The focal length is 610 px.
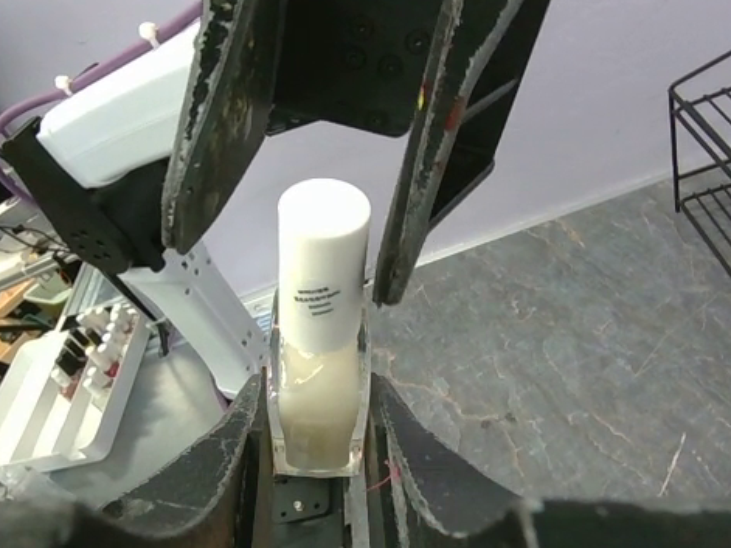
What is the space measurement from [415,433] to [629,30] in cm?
76.8

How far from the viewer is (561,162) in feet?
2.82

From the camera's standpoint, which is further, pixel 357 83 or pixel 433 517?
pixel 357 83

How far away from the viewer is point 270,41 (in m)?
0.15

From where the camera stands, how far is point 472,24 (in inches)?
4.68

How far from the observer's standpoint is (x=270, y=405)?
12.1 cm

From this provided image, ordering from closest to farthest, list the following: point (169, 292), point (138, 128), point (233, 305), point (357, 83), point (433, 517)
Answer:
point (433, 517) < point (357, 83) < point (138, 128) < point (169, 292) < point (233, 305)

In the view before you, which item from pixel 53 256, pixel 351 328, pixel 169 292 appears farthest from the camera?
pixel 53 256

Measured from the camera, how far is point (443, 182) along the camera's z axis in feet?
0.50

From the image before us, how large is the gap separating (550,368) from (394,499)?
1.964ft

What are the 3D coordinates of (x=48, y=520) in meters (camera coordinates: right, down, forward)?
(-0.017, 0.014, 0.032)

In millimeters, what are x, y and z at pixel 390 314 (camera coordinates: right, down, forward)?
(33, 55, 827)

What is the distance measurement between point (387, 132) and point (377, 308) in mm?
671

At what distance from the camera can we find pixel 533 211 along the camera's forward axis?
851 millimetres

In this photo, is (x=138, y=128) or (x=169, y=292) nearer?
(x=138, y=128)

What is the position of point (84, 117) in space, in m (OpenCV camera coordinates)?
(-0.177, -0.099, 0.375)

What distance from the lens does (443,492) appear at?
8.5 cm

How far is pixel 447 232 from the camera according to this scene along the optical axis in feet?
2.89

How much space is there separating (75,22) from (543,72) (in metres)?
0.56

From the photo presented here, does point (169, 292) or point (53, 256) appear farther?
point (53, 256)

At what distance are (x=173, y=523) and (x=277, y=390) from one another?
0.05m

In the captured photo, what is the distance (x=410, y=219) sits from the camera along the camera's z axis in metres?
0.12

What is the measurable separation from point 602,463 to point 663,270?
0.25 m
